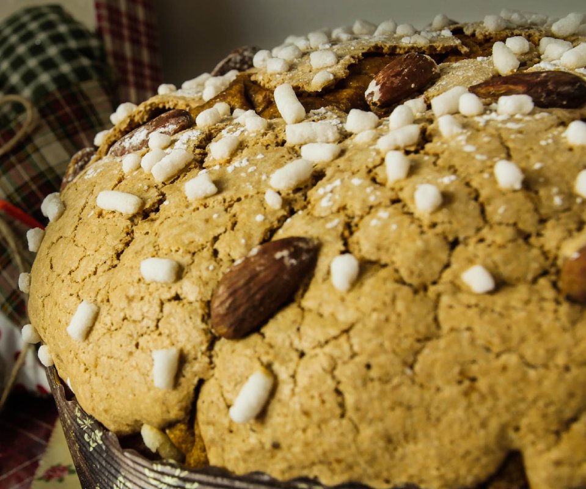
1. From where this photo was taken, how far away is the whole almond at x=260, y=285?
140 mm or so.
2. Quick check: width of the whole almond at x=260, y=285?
10 mm or so.
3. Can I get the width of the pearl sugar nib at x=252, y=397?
Looks like 5 mm.
